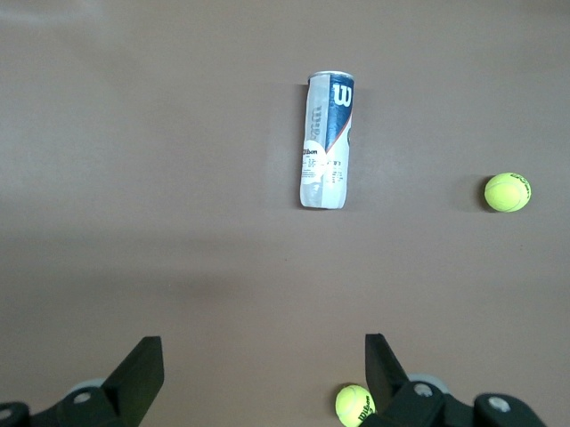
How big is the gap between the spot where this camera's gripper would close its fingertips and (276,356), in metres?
0.499

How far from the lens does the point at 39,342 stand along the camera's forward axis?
0.600 metres

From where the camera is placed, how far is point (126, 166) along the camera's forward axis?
586 mm

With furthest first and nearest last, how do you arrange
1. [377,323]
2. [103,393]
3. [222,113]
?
[377,323], [222,113], [103,393]

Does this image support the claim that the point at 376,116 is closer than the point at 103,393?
No

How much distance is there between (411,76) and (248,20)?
0.969 ft

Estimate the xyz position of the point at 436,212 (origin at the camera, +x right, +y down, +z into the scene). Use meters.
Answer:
(0.268, -0.005, 0.616)

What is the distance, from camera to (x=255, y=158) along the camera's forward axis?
59.5 centimetres

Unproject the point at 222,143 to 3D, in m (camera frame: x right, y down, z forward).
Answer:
(-0.111, -0.122, 0.590)

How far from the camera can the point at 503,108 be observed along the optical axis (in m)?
0.607

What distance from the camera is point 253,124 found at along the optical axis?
1.937 ft

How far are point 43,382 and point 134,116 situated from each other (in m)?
0.495

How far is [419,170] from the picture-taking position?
0.609 m

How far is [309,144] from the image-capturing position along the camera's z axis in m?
0.544

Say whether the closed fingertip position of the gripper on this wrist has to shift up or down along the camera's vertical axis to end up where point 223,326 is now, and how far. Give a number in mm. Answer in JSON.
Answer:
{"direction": "down", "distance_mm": 140}

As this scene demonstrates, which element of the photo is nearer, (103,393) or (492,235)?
(103,393)

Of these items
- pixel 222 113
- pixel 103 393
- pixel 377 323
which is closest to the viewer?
pixel 103 393

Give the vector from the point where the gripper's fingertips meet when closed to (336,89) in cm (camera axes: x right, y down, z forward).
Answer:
(8.6, -25.1, 36.1)

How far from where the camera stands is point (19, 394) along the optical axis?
60.5 centimetres

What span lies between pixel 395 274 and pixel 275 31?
1.551 feet

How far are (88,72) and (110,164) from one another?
0.156m

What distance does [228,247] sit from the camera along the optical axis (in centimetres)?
60.4

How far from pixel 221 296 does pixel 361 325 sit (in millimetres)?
257

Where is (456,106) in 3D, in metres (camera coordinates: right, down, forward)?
(0.299, -0.192, 0.603)

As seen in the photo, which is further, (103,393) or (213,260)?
(213,260)

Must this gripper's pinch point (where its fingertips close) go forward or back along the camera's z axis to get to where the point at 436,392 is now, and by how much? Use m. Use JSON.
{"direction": "back", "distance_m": 0.061}

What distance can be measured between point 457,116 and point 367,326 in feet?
1.334
